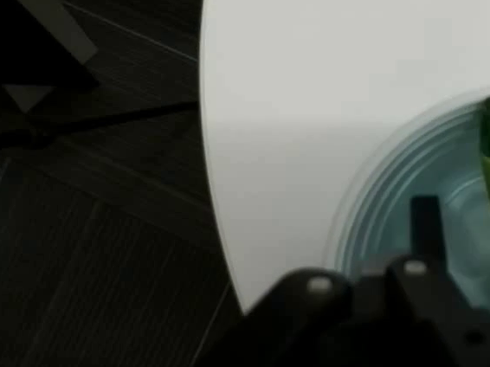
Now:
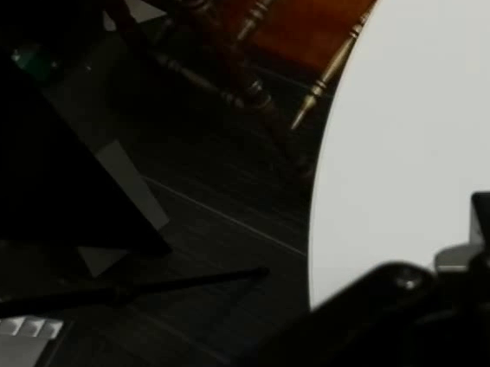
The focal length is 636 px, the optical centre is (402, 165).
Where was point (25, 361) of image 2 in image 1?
out of view
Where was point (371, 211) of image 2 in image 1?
[280, 49]
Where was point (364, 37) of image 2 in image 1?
out of view
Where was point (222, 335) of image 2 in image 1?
[169, 169]
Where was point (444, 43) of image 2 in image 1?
out of view
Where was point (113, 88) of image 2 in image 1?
out of view
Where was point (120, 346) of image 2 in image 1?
[64, 183]
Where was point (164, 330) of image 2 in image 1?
[108, 165]
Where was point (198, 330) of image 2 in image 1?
[144, 164]
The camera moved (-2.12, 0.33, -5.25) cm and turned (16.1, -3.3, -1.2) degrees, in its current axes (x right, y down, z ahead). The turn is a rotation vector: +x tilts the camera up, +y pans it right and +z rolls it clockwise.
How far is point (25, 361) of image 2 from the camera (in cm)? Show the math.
Same point in image 1: out of view, so can't triangulate
Depth by eye ≈ 104.5 cm
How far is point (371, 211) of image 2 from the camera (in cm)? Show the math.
Same point in image 1: (280, 49)
Lens distortion: small
With the camera's turn undone = (280, 49) rotated by (-16.1, 3.3, 1.2) degrees = (320, 227)
Shift in x = 320 − 371 = -51 px
Pixels from centre = 320 − 402 = -82 px
Depth = (focal length × move right − pixels from centre × move ahead) / shift = (636 × (-2.12) − (-82) × (-5.25)) / (-51) = (-1348.32 − 430.5) / (-51) = -1778.82 / (-51) = 34.9 cm
